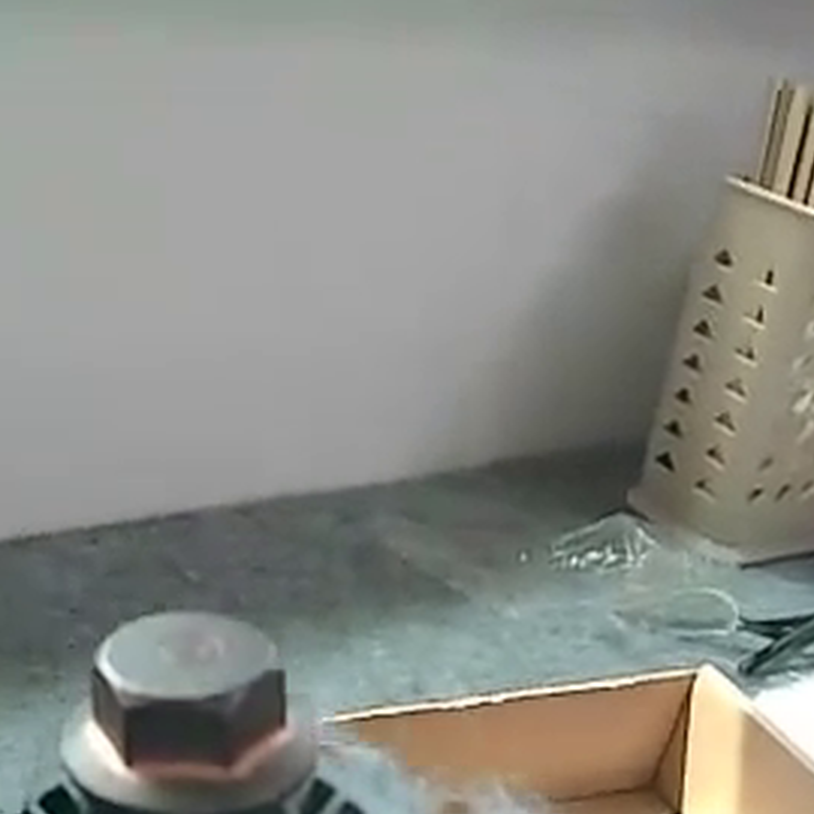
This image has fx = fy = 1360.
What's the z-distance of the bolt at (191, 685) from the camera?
11.9 cm.
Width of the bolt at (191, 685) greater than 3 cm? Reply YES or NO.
NO.
